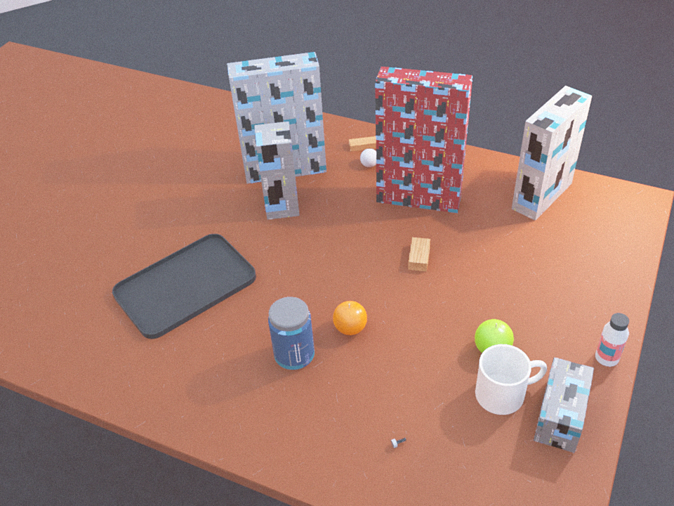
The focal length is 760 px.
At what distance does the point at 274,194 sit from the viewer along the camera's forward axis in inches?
63.66

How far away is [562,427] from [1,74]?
1.788 m

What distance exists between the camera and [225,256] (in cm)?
158.7

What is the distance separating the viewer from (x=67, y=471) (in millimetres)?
2195

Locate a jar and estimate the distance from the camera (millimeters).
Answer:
(291, 333), 1302 millimeters

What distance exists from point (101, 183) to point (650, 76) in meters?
2.688

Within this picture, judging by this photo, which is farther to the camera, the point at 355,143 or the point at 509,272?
the point at 355,143

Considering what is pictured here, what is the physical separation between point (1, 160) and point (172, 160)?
1.404 feet

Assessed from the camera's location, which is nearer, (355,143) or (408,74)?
(408,74)

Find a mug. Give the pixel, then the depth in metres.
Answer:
(505, 371), 1.339 metres

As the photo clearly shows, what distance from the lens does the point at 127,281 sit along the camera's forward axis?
1546mm

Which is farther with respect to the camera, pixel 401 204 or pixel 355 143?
pixel 355 143

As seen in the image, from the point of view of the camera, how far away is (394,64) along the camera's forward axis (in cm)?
364.1

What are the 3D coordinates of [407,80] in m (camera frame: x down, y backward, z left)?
(-0.333, -1.463, -0.136)

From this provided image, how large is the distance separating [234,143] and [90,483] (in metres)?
1.074

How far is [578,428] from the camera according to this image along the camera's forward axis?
1.191 meters

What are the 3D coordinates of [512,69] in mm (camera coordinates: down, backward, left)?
(-860, -3561, -823)

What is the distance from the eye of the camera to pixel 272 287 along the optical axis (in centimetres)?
152.6

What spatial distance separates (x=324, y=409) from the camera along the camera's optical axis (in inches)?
51.92
